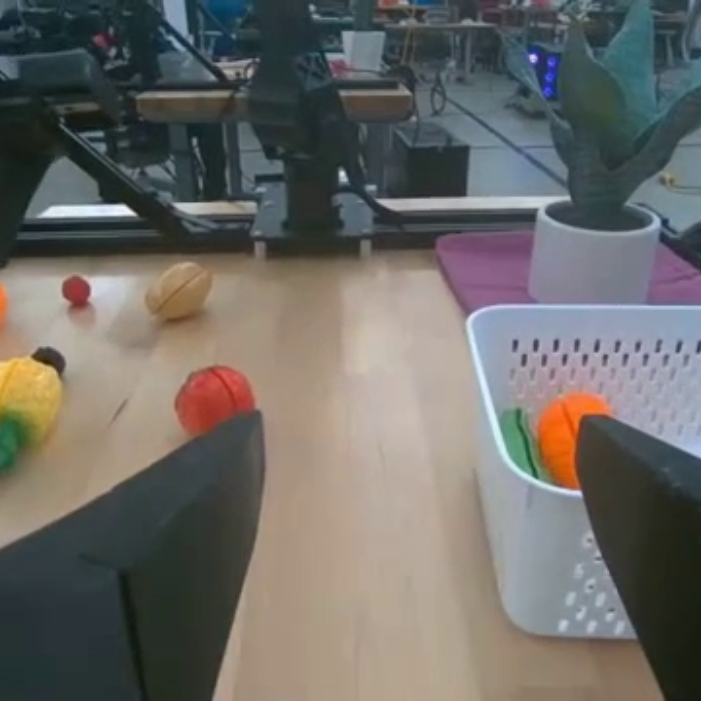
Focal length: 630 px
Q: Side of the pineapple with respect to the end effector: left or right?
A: Confirmed: left.
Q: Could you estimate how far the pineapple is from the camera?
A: Looks like 35.0 centimeters.
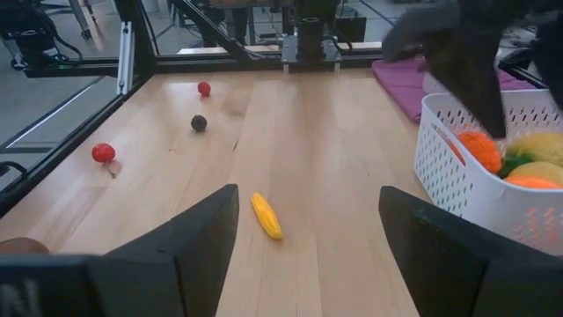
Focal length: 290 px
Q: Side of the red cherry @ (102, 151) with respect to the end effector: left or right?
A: Confirmed: left.
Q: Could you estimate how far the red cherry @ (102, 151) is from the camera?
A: Looks like 36.5 centimeters.
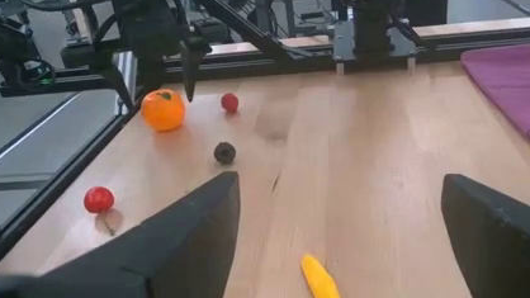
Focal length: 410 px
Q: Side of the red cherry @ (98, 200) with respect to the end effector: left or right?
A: Confirmed: left.
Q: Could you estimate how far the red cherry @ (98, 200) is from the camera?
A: Looks like 39.0 centimeters.
